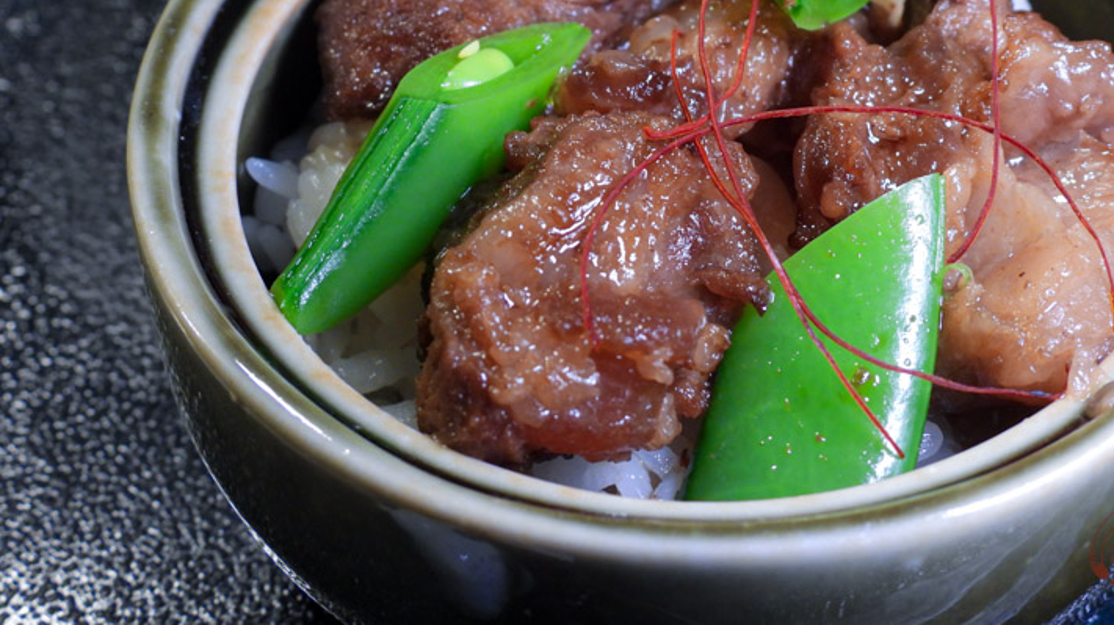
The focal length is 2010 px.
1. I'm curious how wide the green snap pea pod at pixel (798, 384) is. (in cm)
That'd be about 1.8cm.
